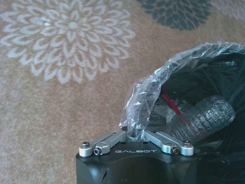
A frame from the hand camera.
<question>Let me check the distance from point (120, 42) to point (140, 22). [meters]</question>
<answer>0.129 meters</answer>
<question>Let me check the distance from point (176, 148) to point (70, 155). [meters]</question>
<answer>0.360 meters</answer>
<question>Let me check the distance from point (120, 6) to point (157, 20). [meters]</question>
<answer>0.159 meters</answer>
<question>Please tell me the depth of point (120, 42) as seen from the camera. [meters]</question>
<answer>Its depth is about 0.546 meters.</answer>
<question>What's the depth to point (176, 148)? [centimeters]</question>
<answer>13.6 centimeters.</answer>
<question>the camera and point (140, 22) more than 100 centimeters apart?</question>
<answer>Nope</answer>
